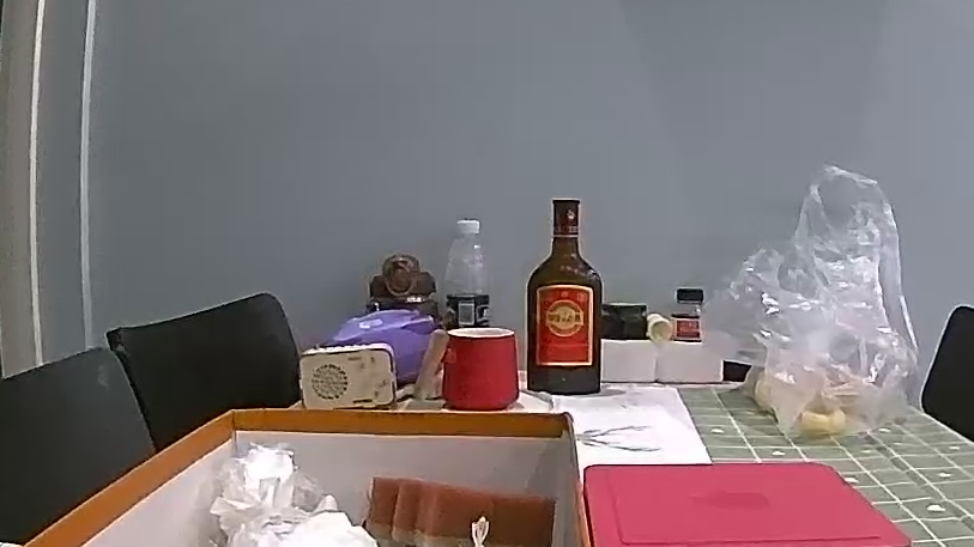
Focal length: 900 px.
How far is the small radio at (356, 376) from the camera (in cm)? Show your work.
Actual span: about 11.4 cm
Endpoints: (299, 380), (394, 375)
Apparent span = sqrt((394 - 299)^2 + (380 - 375)^2) = 95 px
Depth = focal length * actual span / apparent span = 900 * 11.4 / 95 = 108.0 cm
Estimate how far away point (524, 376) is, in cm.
126.3
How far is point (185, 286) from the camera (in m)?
1.313
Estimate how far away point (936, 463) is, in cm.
85.1
